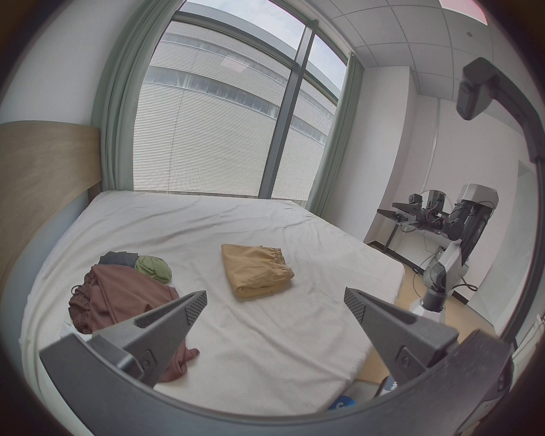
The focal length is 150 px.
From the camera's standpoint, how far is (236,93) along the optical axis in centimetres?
111.0

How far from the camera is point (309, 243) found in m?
0.893

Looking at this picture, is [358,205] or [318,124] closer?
[318,124]

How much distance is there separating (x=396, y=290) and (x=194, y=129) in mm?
1856

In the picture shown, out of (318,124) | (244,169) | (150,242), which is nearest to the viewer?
(150,242)

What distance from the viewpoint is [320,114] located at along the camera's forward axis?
1.687 metres

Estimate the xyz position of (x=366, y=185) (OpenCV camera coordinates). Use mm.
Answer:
(1325, -460, 1835)

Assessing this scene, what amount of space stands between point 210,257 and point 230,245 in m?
0.098

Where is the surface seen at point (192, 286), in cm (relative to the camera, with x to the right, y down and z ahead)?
(-25.2, 21.4, 40.1)

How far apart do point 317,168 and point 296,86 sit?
1108 mm

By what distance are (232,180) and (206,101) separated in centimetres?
80.8

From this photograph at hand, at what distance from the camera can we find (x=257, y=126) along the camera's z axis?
1.395 meters

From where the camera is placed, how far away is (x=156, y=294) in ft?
0.977

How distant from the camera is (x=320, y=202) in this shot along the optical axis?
84.21 inches

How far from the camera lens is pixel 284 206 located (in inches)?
62.94

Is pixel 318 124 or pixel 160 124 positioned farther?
pixel 318 124

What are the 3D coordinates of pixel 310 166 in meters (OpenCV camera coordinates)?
(0.530, -0.714, 1.938)

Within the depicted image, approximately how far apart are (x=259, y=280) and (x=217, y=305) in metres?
0.153

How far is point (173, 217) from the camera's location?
28.69 inches

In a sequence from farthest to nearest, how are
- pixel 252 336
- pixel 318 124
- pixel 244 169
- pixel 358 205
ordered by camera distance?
pixel 358 205 → pixel 318 124 → pixel 244 169 → pixel 252 336

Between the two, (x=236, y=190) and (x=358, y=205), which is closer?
(x=236, y=190)

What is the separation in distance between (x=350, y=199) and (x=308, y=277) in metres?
1.814

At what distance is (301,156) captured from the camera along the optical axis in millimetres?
1776
